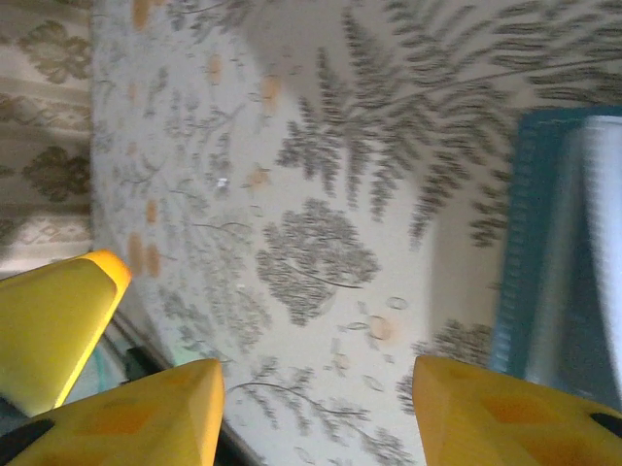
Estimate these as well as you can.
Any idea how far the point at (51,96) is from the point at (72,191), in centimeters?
about 11.3cm
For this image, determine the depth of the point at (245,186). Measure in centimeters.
about 20.1cm
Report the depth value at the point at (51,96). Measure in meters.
about 0.441m
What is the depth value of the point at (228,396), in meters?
about 0.227m
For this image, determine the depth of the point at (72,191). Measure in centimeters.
about 47.4cm
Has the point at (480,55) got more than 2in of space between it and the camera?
yes
